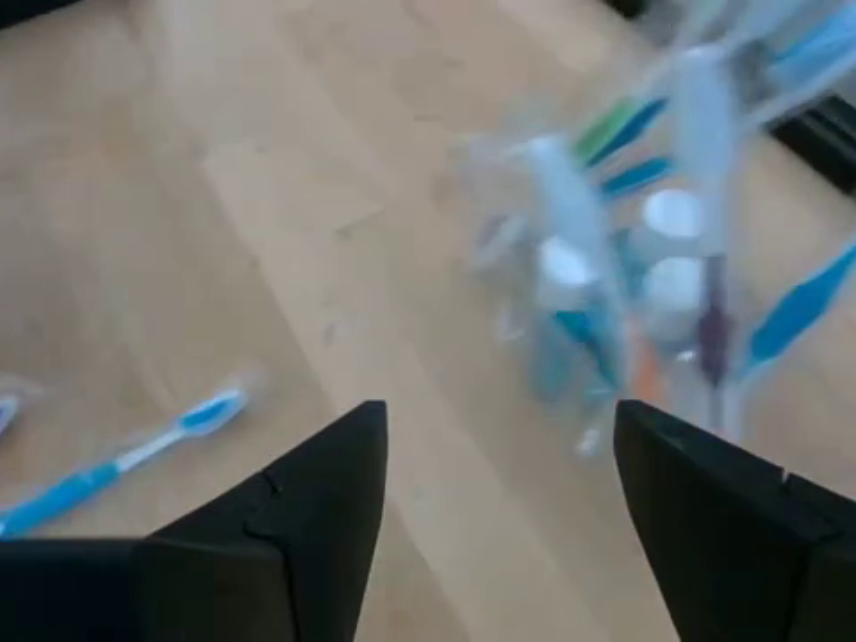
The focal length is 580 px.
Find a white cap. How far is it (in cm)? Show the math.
Position in the image: (674, 282)
Edge pixels: (674, 257), (674, 341)
Apparent span = 341 − 257 = 84 px
Actual span ≈ 2.8 cm
Distance = focal length × actual span ÷ apparent span = 580 × 2.8 ÷ 84 = 19.3 cm
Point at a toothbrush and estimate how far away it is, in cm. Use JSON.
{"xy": [211, 416], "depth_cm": 27.5}
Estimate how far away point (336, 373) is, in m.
0.284
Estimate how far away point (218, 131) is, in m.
0.364
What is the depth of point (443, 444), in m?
0.266
